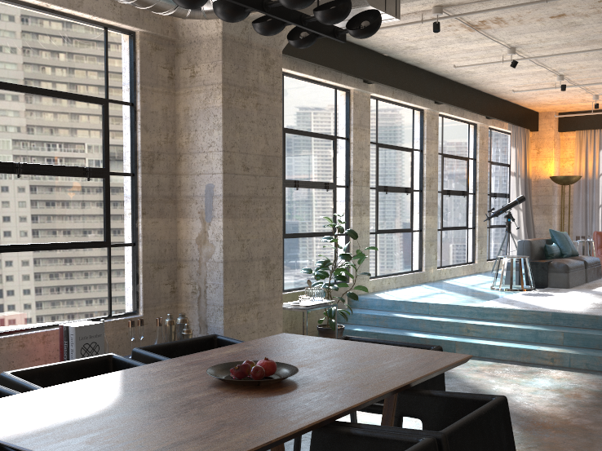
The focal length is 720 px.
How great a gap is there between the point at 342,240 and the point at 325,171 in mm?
968

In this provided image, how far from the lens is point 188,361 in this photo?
3800mm

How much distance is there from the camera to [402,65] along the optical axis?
10197 millimetres

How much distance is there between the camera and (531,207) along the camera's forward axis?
1506cm

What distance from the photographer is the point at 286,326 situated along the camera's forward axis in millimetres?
8330

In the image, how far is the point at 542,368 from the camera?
7.19 metres

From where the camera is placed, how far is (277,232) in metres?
7.20

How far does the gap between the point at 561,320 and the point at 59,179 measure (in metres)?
5.42

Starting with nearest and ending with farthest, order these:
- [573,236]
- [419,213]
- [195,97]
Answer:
[195,97], [419,213], [573,236]

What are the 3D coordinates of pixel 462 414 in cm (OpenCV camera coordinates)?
(73, 86, 327)

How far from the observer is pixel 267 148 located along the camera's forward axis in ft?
23.2

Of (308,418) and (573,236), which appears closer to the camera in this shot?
(308,418)

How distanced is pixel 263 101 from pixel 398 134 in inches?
164

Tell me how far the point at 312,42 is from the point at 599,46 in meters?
6.65

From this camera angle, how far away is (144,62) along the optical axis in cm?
650

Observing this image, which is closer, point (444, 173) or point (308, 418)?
point (308, 418)

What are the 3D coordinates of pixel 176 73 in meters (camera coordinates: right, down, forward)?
(-1.17, -1.42, 6.81)

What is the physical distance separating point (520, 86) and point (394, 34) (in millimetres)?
4365

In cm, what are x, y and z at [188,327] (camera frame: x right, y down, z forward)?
(-98, 88, 622)

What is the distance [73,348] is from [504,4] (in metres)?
5.37

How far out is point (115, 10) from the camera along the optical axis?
614 cm

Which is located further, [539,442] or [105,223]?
[105,223]

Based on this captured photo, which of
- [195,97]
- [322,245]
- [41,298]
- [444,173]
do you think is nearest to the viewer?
[41,298]
